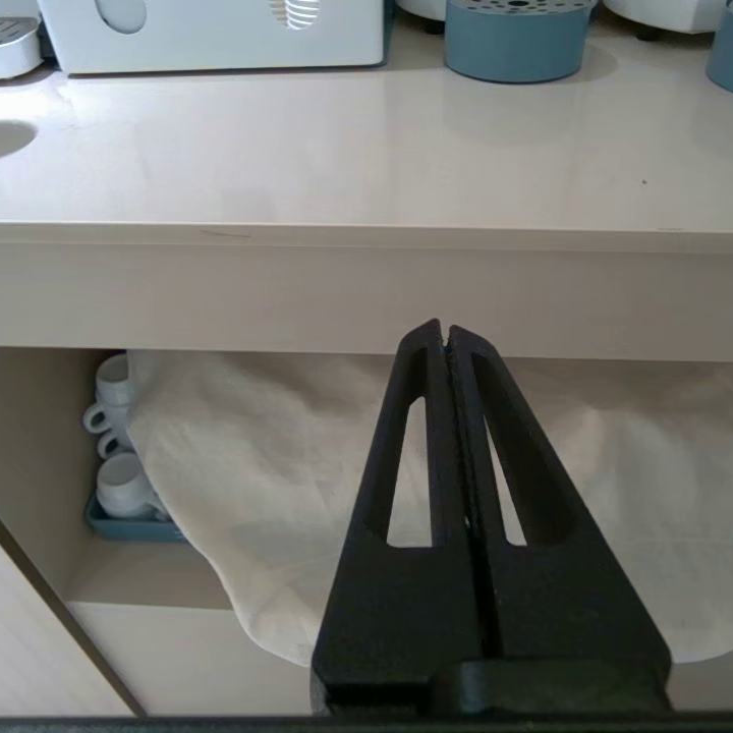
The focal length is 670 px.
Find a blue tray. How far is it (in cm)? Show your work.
Location: (126, 530)
Edge pixels: (85, 511), (173, 542)
Apparent size = √((173 − 85)² + (542 − 511)²) = 93 px
Real size ≈ 10.9 cm
Distance from the camera = focal length × real size ÷ apparent size = 670 × 10.9 ÷ 93 = 78.5 cm
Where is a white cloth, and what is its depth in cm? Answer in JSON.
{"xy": [248, 420], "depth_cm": 71.0}
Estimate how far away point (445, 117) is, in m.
0.494
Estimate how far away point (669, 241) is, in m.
0.376
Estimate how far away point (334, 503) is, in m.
0.713
